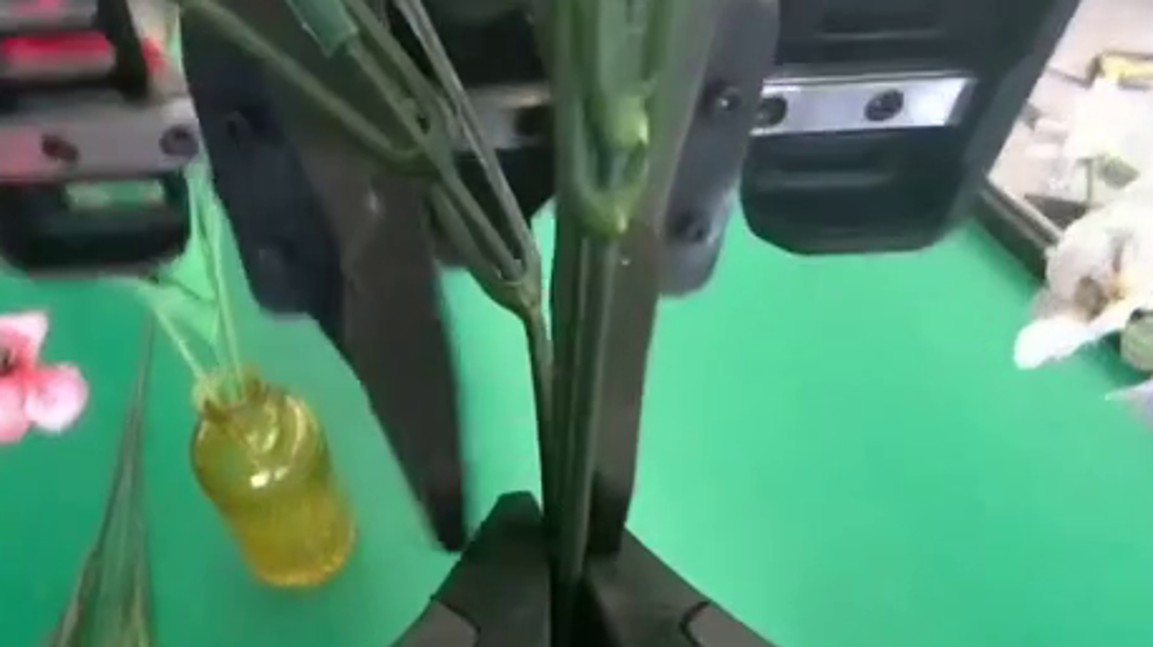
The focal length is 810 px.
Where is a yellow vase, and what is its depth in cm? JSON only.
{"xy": [263, 461], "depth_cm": 37.0}
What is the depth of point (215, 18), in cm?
12.2
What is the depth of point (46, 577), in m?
0.46
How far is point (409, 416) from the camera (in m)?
0.13
